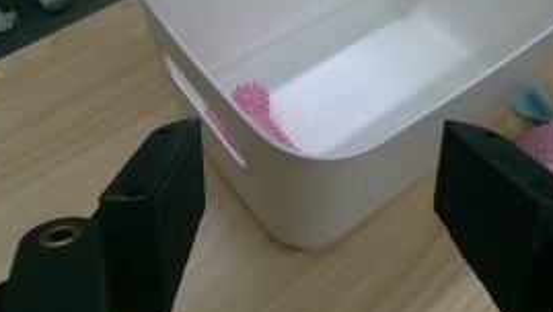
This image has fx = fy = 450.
Q: What's farther from the viewpoint: pixel (216, 91) or pixel (210, 308)? Reply in plain English.
A: Pixel (210, 308) is the farther one.
Q: Estimate the distance from the camera to pixel (192, 81). Use inches. A rough figure will do. Reply in plain English.
A: The depth is 9 inches.
Q: Estimate the camera's range to pixel (241, 42). Use inches. A rough figure will do. Reply in plain English.
A: It's about 14 inches away.
Q: Tell me the distance from the camera to pixel (68, 124). Use inches. A rough figure will do. Reply in plain English.
A: I'd estimate 14 inches.
Q: I want to know how far pixel (245, 97) is from the camera. Use inches. A rough figure will do. Reply in plain English.
A: Maybe 13 inches.
Q: Pixel (325, 138) is how far from the camera? Use inches. A rough figure will do. Reply in plain English.
A: It's about 14 inches away.
